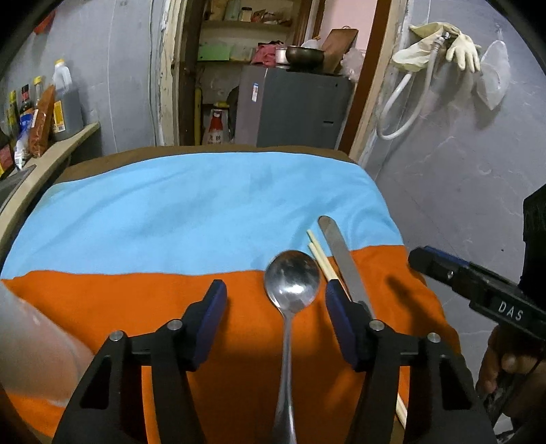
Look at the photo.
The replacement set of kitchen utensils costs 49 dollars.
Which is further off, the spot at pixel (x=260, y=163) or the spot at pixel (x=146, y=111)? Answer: the spot at pixel (x=146, y=111)
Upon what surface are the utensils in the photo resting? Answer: The utensils are resting on a table covered with a blue and orange cloth.
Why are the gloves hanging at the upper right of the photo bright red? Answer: The gloves hanging at the upper right are not bright red; they are a pale cream colour.
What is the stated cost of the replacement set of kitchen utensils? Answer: The stated cost of the replacement set is 49 dollars.
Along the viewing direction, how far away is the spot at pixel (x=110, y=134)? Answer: 0.447 m
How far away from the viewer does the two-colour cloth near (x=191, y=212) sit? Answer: 0.182 m
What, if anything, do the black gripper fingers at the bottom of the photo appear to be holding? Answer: The gripper fingers appear to be open and holding nothing, although a long-handled utensil with a round head lies between them.
